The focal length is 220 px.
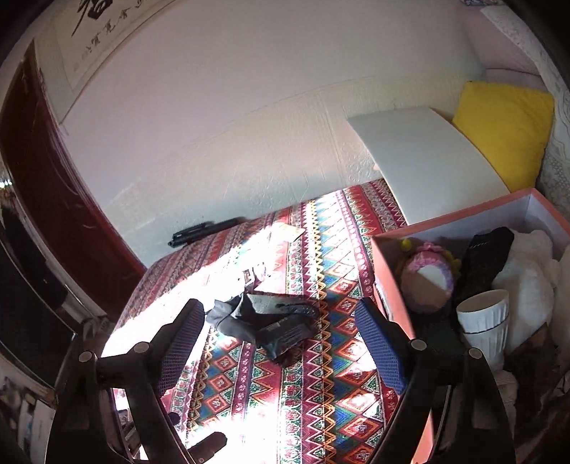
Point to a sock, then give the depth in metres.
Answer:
(270,323), 0.332 metres

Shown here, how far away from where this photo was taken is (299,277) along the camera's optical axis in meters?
0.42

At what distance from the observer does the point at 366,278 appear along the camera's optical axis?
0.35 metres

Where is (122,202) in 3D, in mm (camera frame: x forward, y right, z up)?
(733, -676, 133)

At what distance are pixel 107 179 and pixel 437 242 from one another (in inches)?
41.09

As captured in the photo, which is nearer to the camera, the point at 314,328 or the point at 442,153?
the point at 314,328

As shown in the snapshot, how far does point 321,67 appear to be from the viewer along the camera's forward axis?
50.7 cm

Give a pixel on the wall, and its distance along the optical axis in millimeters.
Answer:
(231, 124), 607 millimeters

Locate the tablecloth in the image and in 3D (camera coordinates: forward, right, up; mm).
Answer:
[321, 375], at (251, 50, -193)

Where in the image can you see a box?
[389,271]

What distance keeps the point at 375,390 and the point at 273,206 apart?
65.4cm

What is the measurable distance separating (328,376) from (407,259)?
0.598 ft

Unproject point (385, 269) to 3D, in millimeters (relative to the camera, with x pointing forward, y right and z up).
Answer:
(203, 101, -36)

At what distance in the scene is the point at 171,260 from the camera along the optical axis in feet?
2.38

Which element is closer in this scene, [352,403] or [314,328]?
[352,403]

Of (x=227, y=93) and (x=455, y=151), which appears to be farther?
(x=227, y=93)

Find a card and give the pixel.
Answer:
(294, 232)

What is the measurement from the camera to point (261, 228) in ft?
2.02

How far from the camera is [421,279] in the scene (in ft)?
0.63

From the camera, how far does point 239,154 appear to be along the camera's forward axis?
664 millimetres

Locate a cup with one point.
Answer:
[484,318]

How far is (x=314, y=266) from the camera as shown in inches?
16.52

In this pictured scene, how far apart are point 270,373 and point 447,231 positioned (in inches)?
12.46
